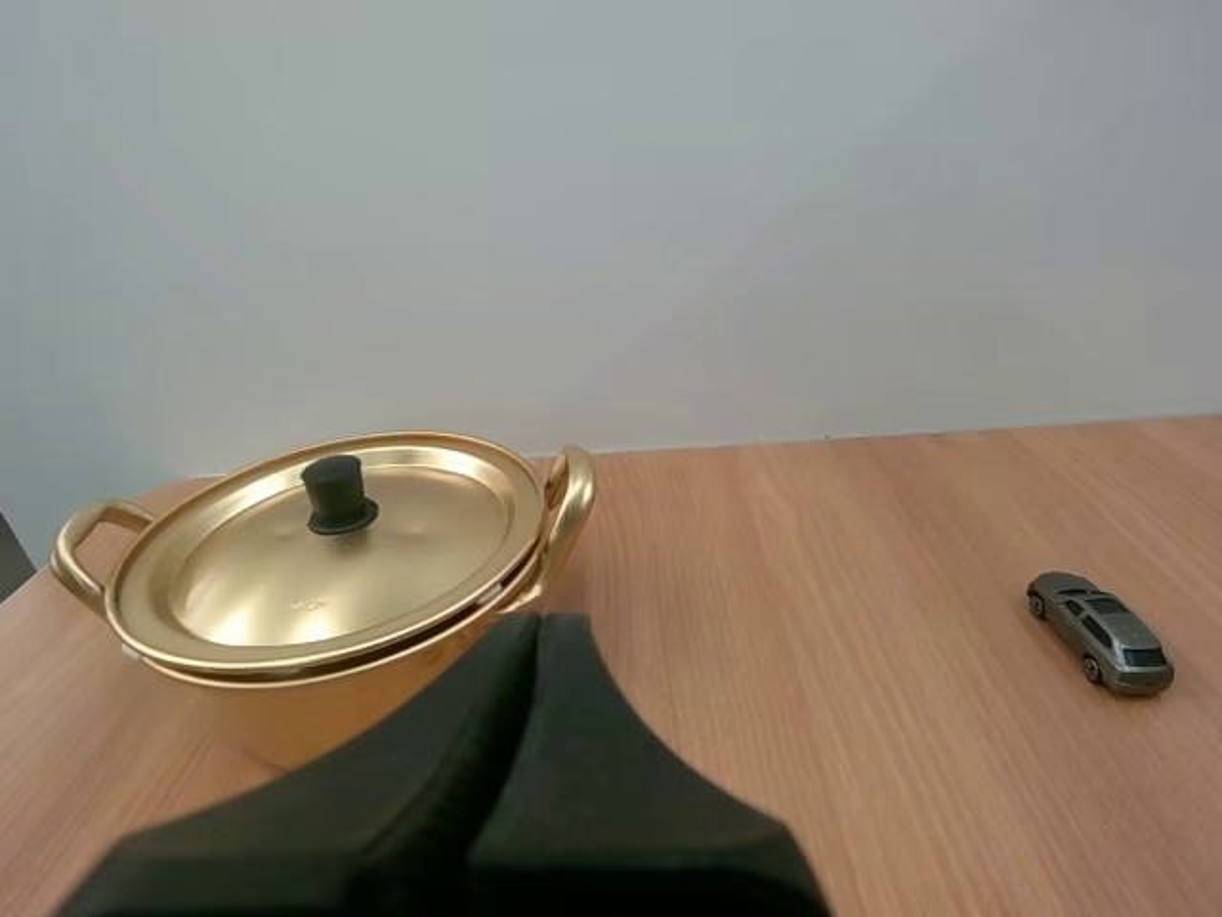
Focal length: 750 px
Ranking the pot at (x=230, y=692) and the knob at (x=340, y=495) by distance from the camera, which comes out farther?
The knob.
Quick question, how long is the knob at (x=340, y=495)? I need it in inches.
1.3 in.
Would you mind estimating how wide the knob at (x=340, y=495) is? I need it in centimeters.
2.0 cm.
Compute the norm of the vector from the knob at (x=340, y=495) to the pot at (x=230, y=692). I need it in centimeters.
8.1 cm.
